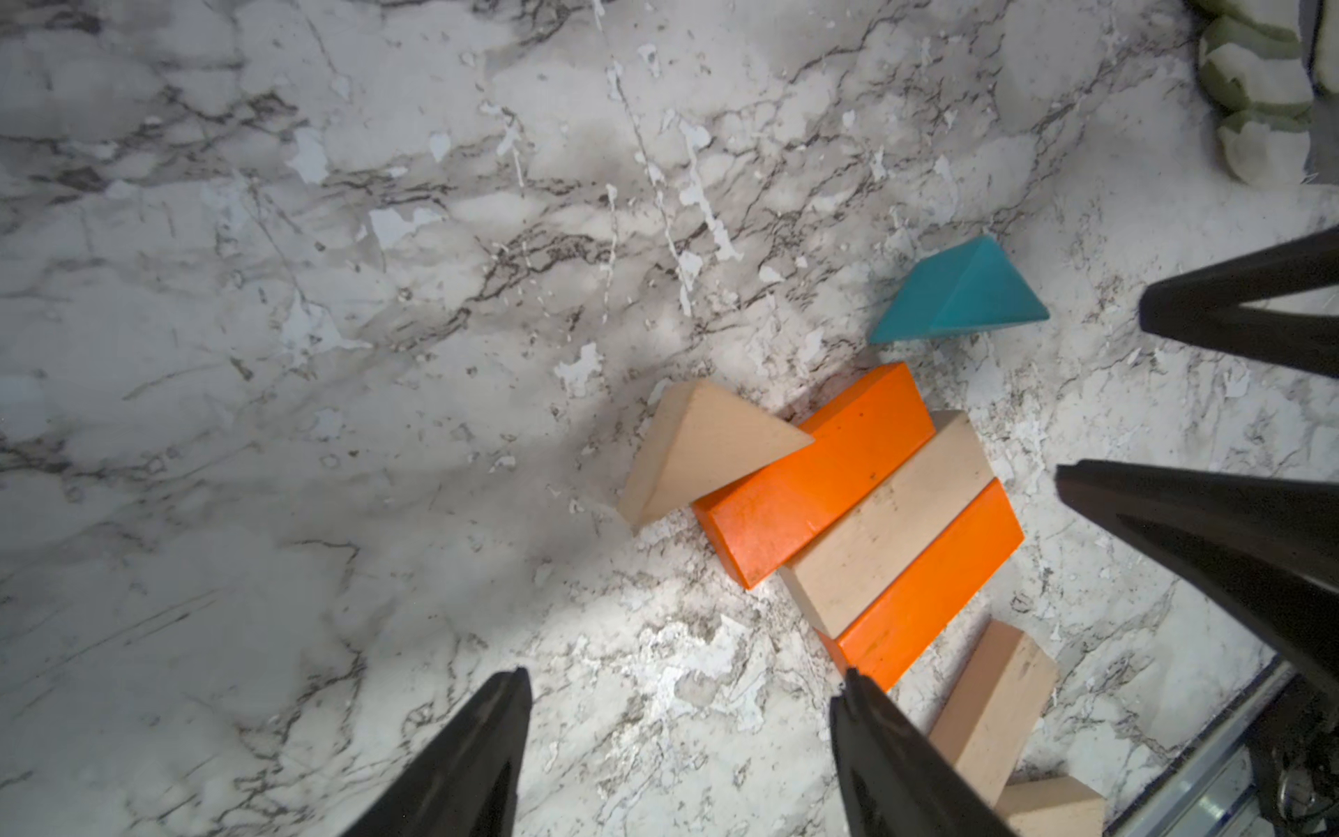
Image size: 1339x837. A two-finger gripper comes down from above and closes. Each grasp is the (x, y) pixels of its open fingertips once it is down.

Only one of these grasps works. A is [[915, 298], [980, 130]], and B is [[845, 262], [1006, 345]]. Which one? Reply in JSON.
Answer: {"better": "B", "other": "finger_hits_object"}

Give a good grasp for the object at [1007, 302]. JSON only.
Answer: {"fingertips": [[904, 231], [927, 375]]}

